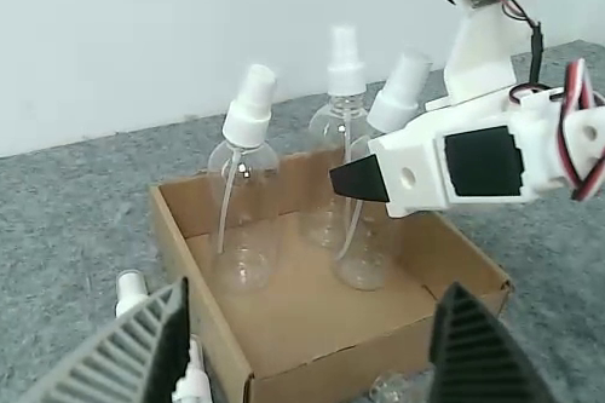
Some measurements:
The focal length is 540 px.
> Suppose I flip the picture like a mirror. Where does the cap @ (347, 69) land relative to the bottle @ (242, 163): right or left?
Left
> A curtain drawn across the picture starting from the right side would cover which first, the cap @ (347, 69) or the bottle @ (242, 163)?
The cap
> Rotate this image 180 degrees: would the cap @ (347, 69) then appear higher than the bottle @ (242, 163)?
No
